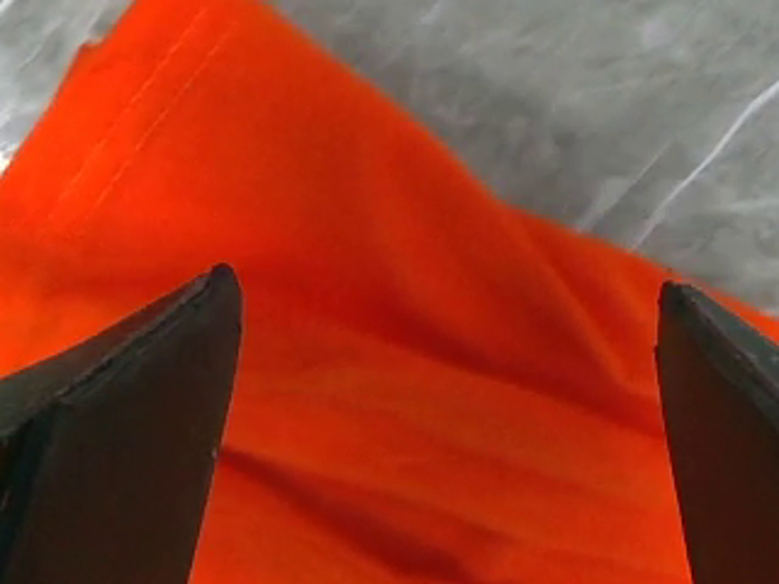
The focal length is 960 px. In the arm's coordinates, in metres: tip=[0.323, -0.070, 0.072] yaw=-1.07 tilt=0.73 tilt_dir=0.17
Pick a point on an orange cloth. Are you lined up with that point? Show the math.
Orange cloth: pixel (441, 570)
Spot straight below the gripper: (401, 242)
Offset right in the picture ≈ 0.013 m
Offset up in the picture ≈ -0.085 m
Picture right, in the arm's axes = (cos(yaw), sin(yaw)) = (cos(-1.07), sin(-1.07)) = (0.480, -0.877)
Picture up, in the arm's axes = (-sin(yaw), cos(yaw)) = (0.877, 0.480)
Move = offset right × picture right + offset up × picture up = 0.013 × (0.480, -0.877) + (-0.085) × (0.877, 0.480) = (-0.068, -0.052) m
New position = tip + move = (0.323, -0.070) + (-0.068, -0.052) = (0.255, -0.122) m
Distance to move = √((-0.068)² + (-0.052)²) = 0.086 m
Lined up (within 0.02 m)? 0.086 ≥ 0.02, so no
